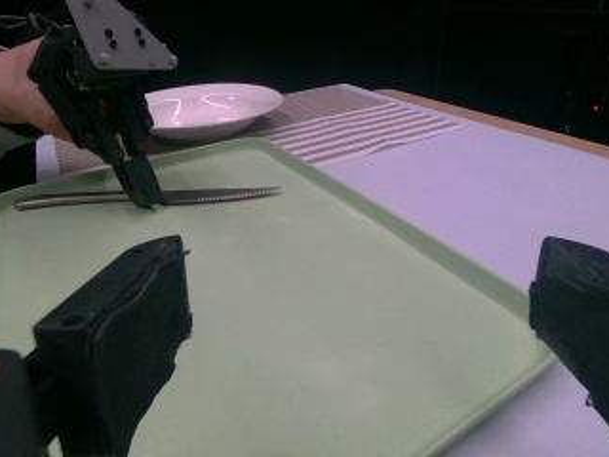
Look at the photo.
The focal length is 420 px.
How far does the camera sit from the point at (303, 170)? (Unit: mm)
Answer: 399
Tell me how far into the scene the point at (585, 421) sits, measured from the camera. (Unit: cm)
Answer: 17.3
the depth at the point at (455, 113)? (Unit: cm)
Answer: 57.4
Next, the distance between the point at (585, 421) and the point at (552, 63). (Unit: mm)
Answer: 1349
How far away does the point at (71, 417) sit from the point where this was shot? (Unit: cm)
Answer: 6.3
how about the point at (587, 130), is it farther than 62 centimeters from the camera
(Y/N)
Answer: Y
